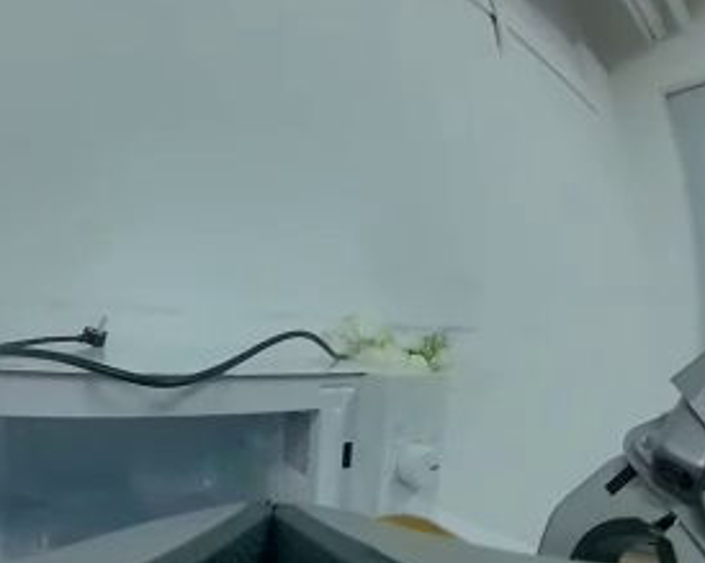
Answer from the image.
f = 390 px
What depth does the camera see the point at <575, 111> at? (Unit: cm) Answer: ~166.9 centimeters
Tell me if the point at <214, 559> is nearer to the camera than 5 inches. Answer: Yes
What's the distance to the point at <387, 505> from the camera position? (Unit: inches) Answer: ~12.8 inches
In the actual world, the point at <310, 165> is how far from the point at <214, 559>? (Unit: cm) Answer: ~71.4 centimeters
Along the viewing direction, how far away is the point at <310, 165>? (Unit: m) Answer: ~0.723 meters
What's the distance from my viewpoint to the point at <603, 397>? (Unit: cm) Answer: ~151.9 centimeters
